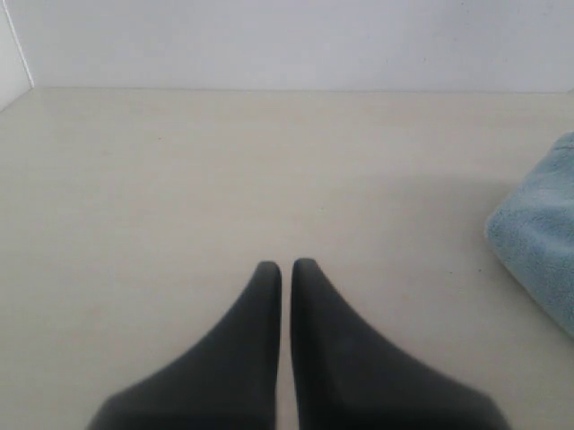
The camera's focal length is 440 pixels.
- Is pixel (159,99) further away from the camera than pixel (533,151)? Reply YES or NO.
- YES
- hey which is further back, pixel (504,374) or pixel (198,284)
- Pixel (198,284) is the more distant one.
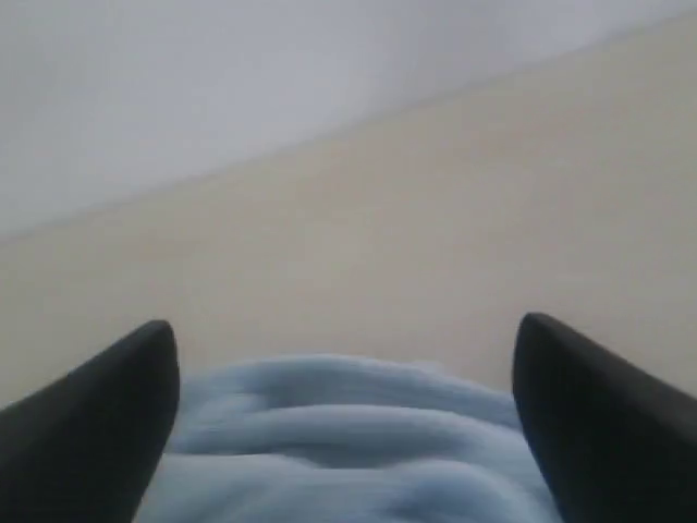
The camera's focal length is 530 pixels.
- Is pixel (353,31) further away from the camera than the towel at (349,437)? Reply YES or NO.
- YES
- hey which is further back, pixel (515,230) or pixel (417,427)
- Pixel (515,230) is the more distant one.
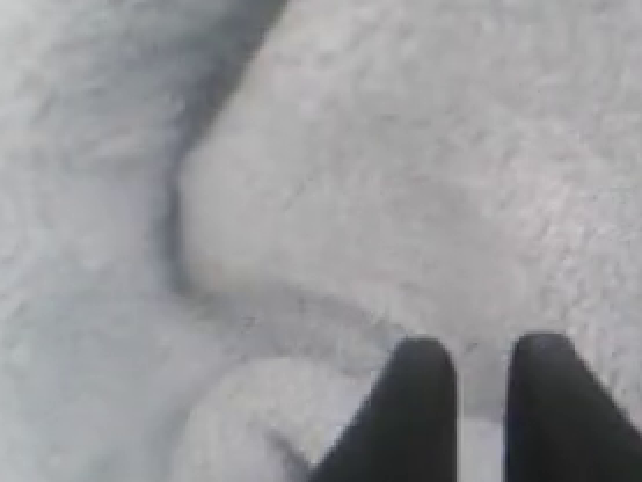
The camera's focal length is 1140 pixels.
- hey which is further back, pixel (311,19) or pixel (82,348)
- Pixel (82,348) is the more distant one.
